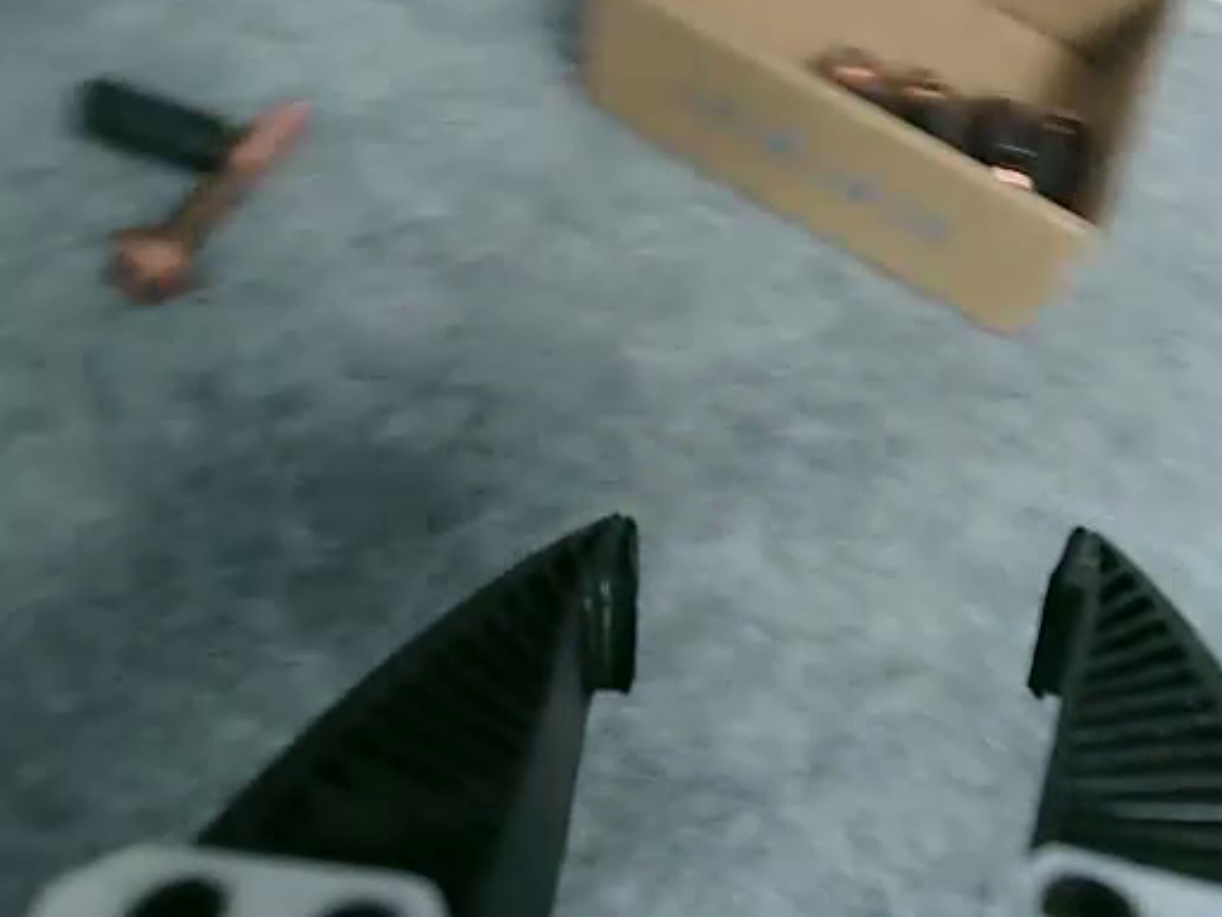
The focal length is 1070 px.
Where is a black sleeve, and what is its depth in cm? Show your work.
Location: (153, 127)
Endpoints: (77, 101), (227, 150)
Apparent size = √((227 − 77)² + (150 − 101)²) = 158 px
Actual size ≈ 3.9 cm
Depth = focal length × actual size / apparent size = 1070 × 3.9 / 158 = 26.4 cm
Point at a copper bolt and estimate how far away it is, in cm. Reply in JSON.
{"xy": [201, 211], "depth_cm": 26.8}
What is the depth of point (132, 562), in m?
0.227
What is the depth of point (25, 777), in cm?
20.4
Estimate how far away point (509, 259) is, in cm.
28.5
